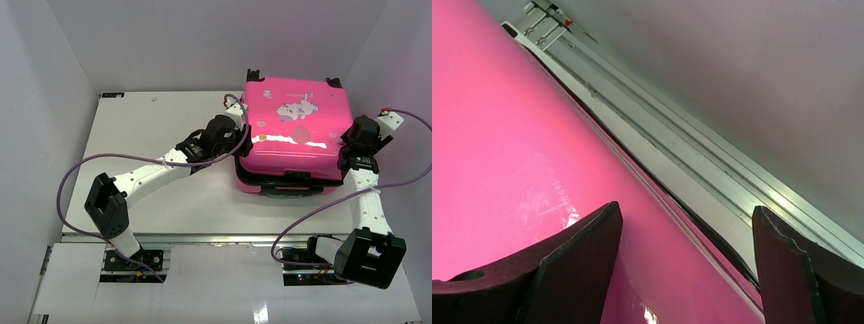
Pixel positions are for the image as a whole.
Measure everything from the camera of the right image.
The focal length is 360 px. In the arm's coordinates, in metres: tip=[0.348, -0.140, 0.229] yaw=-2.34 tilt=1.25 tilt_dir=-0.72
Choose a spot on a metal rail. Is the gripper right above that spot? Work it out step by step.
Metal rail: at (709, 187)
Going straight down, the gripper lands at: (690, 221)
Error right in the picture ≈ -0.015 m (measured in the arm's xy plane; from this camera angle, the point appears right of the landing spot)
Error up in the picture ≈ 0.083 m
Picture right, in the arm's axes = (cos(yaw), sin(yaw)) = (cos(-2.34), sin(-2.34)) = (-0.696, -0.718)
Picture up, in the arm's axes = (-sin(yaw), cos(yaw)) = (0.718, -0.696)
Move = error right · picture right + error up · picture up = -0.015 · (-0.696, -0.718) + 0.083 · (0.718, -0.696) = (0.070, -0.047) m
Goal = tip + move = (0.348, -0.140) + (0.070, -0.047) = (0.418, -0.187) m
Length of the move = √(0.070² + (-0.047)²) = 0.084 m
Lined up (within 0.02 m)? 0.084 ≥ 0.02, so no
